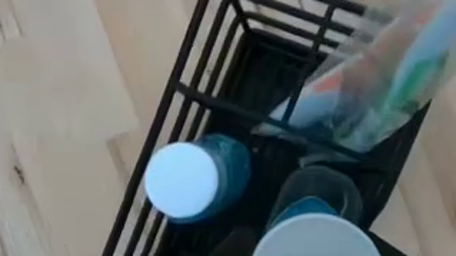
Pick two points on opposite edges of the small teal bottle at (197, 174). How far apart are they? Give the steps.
Actual size ≈ 2.3 cm
Edge pixels: (190, 143), (209, 217)
Apparent size = sqrt((209 - 190)^2 + (217 - 143)^2) = 76 px
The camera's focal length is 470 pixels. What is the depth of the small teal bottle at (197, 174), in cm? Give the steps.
Depth = focal length * actual size / apparent size = 470 * 2.3 / 76 = 14.2 cm
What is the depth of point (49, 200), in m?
0.25
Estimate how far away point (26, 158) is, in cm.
25.3
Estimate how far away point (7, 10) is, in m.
0.25
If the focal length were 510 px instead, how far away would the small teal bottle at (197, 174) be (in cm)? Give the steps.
Depth = focal length * actual size / apparent size = 510 * 2.3 / 76 = 15.4 cm
